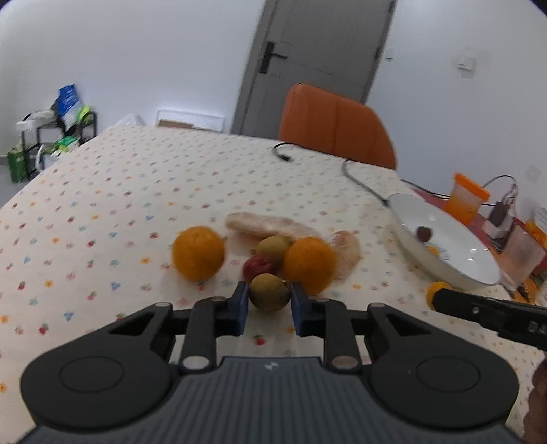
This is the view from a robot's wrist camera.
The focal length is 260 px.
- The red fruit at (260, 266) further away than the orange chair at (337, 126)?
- No
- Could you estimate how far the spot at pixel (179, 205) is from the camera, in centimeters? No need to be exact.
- Estimated at 25 cm.
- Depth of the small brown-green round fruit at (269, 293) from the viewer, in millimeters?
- 142 mm, roughly.
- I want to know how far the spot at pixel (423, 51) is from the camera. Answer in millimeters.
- That's 1006 mm.
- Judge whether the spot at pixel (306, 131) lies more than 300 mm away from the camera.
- Yes
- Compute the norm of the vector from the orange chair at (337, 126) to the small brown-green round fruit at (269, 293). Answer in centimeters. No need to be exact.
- approx 71 cm
